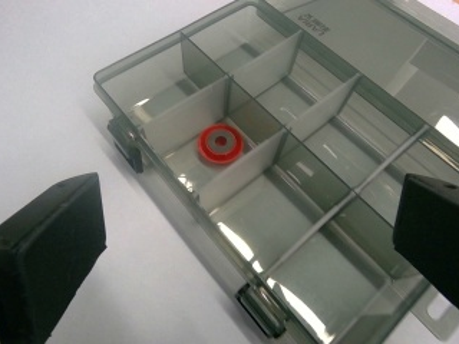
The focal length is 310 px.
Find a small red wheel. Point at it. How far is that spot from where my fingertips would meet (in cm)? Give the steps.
Where the fingertips would meet: pixel (243, 189), depth ≈ 11.2 cm
Small red wheel: pixel (220, 139), depth ≈ 20.5 cm
Forward = object depth − fingertip depth = 20.5 − 11.2 = 9.3 cm
Right of the fingertips ≈ -0.8 cm
Down from the fingertips ≈ -2.7 cm
Distance = √(forward² + right² + down²) = √(9.3² + (-0.8)² + (-2.7)²) = 9.7 cm
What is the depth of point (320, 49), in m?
0.201
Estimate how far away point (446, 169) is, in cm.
20.2
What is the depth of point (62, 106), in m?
0.221
